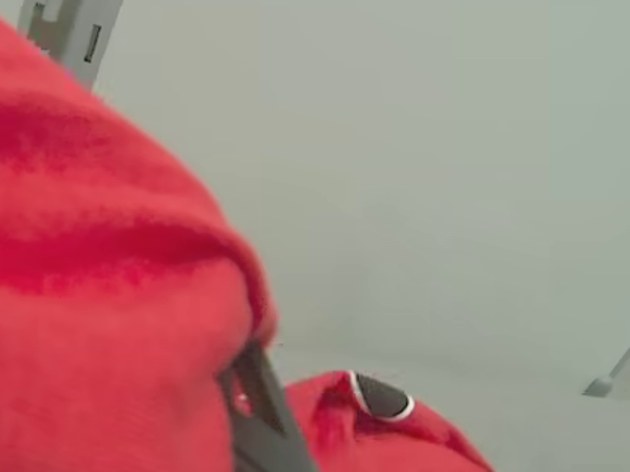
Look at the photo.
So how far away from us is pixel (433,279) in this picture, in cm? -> Roughly 101.9 cm from the viewpoint.
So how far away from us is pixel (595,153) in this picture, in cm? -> Roughly 102.3 cm from the viewpoint.
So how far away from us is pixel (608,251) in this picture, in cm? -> Roughly 114.2 cm from the viewpoint.
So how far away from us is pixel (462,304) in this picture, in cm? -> Roughly 107.3 cm from the viewpoint.
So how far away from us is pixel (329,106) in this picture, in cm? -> Roughly 81.2 cm from the viewpoint.
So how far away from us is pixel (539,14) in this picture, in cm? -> Roughly 87.1 cm from the viewpoint.
